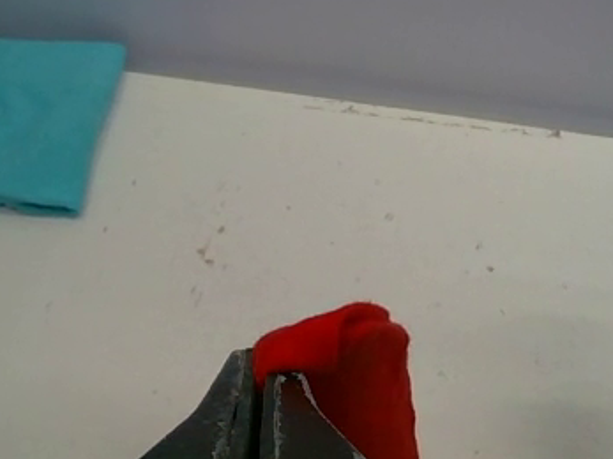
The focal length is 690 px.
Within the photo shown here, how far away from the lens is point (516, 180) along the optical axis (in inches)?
28.47

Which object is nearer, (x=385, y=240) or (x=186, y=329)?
(x=186, y=329)

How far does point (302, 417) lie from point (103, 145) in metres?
0.65

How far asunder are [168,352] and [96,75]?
1.086 feet

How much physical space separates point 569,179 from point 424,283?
0.22 m

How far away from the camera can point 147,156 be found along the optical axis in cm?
70.1

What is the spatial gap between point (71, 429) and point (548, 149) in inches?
22.05

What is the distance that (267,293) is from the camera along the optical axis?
0.61 metres

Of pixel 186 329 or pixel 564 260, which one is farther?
pixel 564 260

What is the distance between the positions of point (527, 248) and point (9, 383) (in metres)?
0.48

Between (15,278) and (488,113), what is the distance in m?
0.54

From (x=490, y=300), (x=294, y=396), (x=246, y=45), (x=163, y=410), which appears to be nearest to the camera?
(x=294, y=396)

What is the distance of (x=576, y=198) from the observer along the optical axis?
0.72 metres

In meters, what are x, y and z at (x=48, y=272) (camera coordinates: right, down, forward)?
(-0.227, 0.038, 0.605)

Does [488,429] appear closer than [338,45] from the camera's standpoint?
Yes

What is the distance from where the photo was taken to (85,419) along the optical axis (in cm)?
52.7

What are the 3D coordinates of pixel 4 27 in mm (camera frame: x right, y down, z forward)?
(-342, -229, 781)

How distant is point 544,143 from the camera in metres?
0.76

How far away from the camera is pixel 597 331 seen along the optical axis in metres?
0.62

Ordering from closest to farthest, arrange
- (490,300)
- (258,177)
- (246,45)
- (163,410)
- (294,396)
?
(294,396)
(163,410)
(490,300)
(258,177)
(246,45)

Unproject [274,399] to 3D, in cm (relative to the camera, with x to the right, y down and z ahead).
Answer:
(-0.5, 2.8, 11.1)

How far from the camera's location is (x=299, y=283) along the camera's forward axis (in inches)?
24.44

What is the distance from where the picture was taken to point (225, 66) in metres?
0.79
